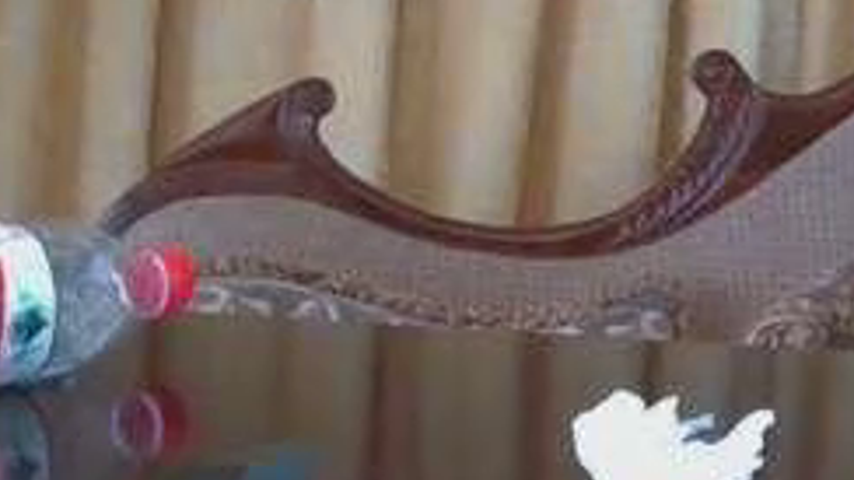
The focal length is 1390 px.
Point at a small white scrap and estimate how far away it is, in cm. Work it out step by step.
Location: (652, 460)
Opposite edges: (575, 447), (755, 474)
Size in the image = √((755 - 575)² + (474 - 447)²) = 182 px
Physical size ≈ 6.3 cm
Depth = focal length × physical size / size in the image = 1390 × 6.3 / 182 = 48.1 cm
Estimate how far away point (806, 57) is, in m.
2.480
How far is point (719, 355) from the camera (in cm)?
68.2
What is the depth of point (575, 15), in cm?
243.7
